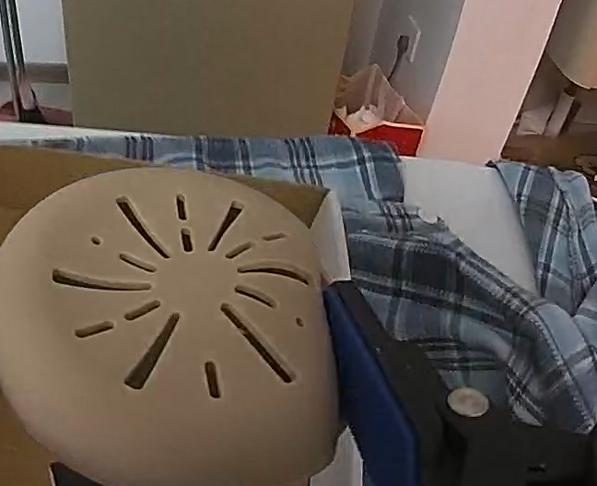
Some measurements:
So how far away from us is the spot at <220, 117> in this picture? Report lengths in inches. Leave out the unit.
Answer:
42.6
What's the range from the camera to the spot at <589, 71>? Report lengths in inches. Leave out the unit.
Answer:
47.0
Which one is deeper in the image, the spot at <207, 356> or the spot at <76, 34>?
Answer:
spot at <76, 34>
